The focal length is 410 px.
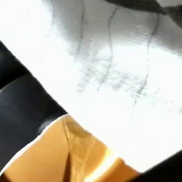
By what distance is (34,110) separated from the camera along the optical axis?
1.427ft

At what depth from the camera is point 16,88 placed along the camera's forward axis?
48.8 cm

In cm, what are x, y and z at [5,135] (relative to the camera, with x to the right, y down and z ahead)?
(-8.1, 4.3, 44.1)

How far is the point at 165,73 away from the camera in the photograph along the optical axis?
0.19m

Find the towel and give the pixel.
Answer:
(129,35)

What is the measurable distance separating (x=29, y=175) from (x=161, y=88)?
0.40 metres

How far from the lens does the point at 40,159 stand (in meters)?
0.55

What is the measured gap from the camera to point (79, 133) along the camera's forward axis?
51.8 centimetres

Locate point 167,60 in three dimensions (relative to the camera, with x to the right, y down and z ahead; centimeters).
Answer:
(3.6, -1.5, 19.3)

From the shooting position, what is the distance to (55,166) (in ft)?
1.85

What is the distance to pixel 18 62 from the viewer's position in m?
0.51

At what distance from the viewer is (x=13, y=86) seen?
0.50m
